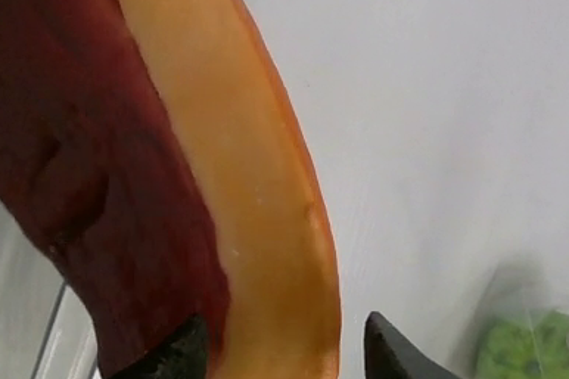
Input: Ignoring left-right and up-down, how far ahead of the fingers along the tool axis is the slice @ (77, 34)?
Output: approx. 0.041 meters
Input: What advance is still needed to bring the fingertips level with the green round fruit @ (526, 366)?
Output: approx. 0.090 meters
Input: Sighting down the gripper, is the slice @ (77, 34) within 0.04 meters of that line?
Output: no
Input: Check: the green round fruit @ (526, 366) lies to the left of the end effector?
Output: no
